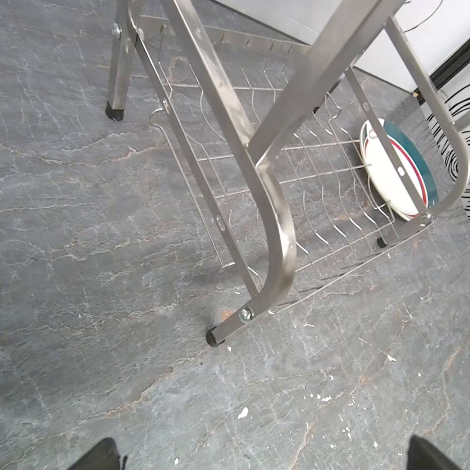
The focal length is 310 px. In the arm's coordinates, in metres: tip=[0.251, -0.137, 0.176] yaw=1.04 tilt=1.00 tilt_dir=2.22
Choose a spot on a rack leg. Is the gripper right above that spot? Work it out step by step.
Rack leg: pixel (119, 62)
Spot straight below the gripper: (143, 439)
Offset right in the image ≈ -0.072 m
Offset up in the image ≈ 0.269 m
Image right, in the arm's axes = (cos(yaw), sin(yaw)) = (cos(1.04), sin(1.04)) = (0.506, 0.862)
Image up, in the arm's axes = (-sin(yaw), cos(yaw)) = (-0.862, 0.506)
Move = offset right × image right + offset up × image up = -0.072 × (0.506, 0.862) + 0.269 × (-0.862, 0.506) = (-0.268, 0.074) m
Goal = tip + move = (0.251, -0.137) + (-0.268, 0.074) = (-0.017, -0.063) m
Distance to move = √((-0.268)² + 0.074²) = 0.278 m
Lined up (within 0.02 m)? 0.278 ≥ 0.02, so no
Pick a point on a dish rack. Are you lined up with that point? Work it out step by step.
Dish rack: pixel (266, 126)
Spot straight below the gripper: (143, 439)
Offset right in the image ≈ 0.003 m
Offset up in the image ≈ 0.132 m
Image right, in the arm's axes = (cos(yaw), sin(yaw)) = (cos(1.04), sin(1.04)) = (0.506, 0.862)
Image up, in the arm's axes = (-sin(yaw), cos(yaw)) = (-0.862, 0.506)
Move = offset right × image right + offset up × image up = 0.003 × (0.506, 0.862) + 0.132 × (-0.862, 0.506) = (-0.112, 0.069) m
Goal = tip + move = (0.251, -0.137) + (-0.112, 0.069) = (0.139, -0.068) m
Distance to move = √((-0.112)² + 0.069²) = 0.132 m
Lined up (within 0.02 m)? 0.132 ≥ 0.02, so no
